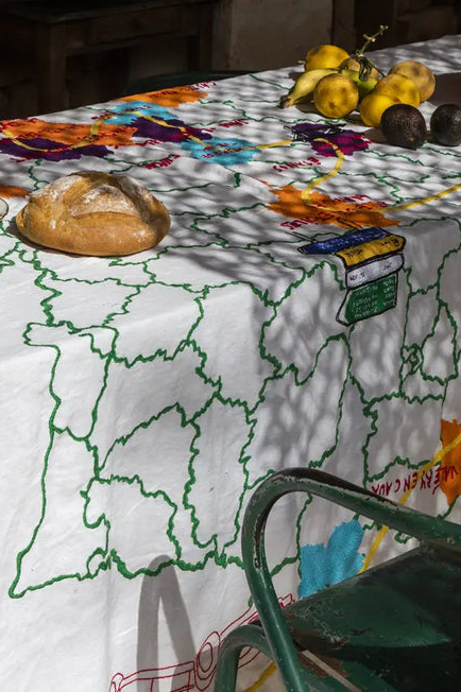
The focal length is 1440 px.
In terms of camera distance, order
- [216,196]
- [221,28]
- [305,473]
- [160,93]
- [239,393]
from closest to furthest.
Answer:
1. [305,473]
2. [239,393]
3. [216,196]
4. [160,93]
5. [221,28]

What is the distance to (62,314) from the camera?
1736 millimetres

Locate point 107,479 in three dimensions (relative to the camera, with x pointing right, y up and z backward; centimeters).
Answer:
(-15, -16, -175)

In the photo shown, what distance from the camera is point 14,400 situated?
1606 millimetres

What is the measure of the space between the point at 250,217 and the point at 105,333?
20.6 inches

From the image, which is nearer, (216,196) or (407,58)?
(216,196)

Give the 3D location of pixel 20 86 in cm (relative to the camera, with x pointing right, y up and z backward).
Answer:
(-71, 88, -485)

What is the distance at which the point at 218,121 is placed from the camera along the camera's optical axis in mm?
2668

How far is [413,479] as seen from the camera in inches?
87.0

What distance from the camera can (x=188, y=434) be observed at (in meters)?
1.84

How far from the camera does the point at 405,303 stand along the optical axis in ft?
6.83

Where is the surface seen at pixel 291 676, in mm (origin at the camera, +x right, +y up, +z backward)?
(67, -365, -1611)

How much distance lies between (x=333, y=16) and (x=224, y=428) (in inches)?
153

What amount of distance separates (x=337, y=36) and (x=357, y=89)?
310 centimetres

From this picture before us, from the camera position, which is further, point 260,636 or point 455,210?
point 455,210

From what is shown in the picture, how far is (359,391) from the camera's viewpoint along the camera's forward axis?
206 centimetres

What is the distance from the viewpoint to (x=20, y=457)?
1637 millimetres

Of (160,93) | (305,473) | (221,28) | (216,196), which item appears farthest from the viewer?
(221,28)

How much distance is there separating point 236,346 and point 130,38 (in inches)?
109

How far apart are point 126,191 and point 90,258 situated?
110mm

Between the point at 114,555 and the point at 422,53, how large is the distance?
1.82 m

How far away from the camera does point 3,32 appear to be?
173 inches

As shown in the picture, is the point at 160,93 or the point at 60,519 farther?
the point at 160,93
